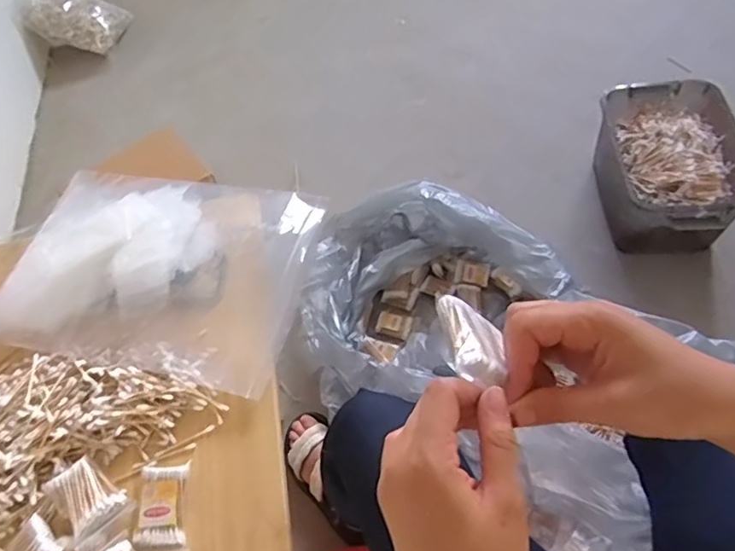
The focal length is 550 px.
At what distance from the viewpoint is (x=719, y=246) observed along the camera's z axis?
3.631ft

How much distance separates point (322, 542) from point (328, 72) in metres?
1.168

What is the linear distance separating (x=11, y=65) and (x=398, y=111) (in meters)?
1.265

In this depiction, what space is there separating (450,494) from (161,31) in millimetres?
1980

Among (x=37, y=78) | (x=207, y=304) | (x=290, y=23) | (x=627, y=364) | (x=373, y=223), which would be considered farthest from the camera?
(x=37, y=78)

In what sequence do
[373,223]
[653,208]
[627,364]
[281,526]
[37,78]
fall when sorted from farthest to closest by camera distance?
1. [37,78]
2. [373,223]
3. [653,208]
4. [281,526]
5. [627,364]

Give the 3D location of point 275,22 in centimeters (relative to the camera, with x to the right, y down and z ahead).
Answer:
(-26.2, -71.6, 155.5)

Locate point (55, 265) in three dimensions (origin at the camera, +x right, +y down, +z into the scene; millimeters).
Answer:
(-402, -13, 699)

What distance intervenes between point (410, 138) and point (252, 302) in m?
0.965

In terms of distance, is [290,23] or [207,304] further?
[290,23]

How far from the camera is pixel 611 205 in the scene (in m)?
1.202

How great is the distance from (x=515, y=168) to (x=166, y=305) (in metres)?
1.023

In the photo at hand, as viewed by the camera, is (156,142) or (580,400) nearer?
(580,400)

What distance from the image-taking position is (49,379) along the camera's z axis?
2.037ft

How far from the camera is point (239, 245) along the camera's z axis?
0.695 metres

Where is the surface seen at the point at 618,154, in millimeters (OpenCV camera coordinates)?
(541, -261, 1198)

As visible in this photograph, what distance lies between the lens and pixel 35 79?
1800 mm

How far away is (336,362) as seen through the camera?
1.057m

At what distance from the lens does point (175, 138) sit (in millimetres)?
1617

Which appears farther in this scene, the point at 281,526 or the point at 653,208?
the point at 653,208

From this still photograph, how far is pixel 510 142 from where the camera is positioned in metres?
1.382

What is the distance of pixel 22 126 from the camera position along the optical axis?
175.2cm

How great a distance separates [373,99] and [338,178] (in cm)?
22.8
